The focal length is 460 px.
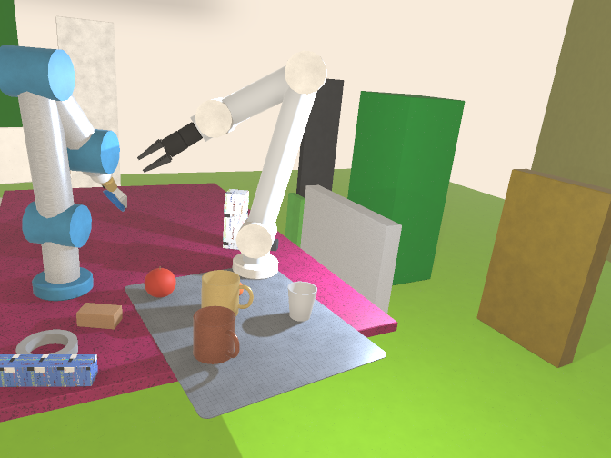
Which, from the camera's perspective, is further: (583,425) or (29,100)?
(583,425)

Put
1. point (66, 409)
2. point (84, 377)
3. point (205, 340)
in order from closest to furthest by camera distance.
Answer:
point (84, 377)
point (205, 340)
point (66, 409)

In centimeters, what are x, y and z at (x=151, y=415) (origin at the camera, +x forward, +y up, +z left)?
(170.8, -70.1, 57.9)

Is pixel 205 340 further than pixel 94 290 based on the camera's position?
No

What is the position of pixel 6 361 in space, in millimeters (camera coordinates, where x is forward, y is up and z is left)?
(821, -241, 543)

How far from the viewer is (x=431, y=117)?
269.8 cm

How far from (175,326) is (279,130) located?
567mm

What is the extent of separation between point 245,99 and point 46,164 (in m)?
0.518

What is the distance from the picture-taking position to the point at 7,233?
1.496 m

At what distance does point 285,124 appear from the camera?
3.979ft

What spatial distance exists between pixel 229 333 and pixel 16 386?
392 millimetres

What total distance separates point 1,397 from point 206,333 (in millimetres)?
368

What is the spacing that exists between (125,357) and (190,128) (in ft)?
2.170

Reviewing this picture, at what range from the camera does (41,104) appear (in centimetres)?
96.9

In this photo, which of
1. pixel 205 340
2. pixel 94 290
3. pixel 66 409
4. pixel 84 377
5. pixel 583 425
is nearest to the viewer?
pixel 84 377

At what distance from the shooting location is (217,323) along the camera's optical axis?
3.284 ft

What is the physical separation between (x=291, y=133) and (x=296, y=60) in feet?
0.598

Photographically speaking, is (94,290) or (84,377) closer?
(84,377)

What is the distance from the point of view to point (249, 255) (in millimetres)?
1318

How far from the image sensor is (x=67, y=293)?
44.02 inches

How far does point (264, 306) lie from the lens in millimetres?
1185

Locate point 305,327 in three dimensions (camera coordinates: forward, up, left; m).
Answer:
(1.107, -0.238, -0.001)

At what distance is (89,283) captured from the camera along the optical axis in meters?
1.168
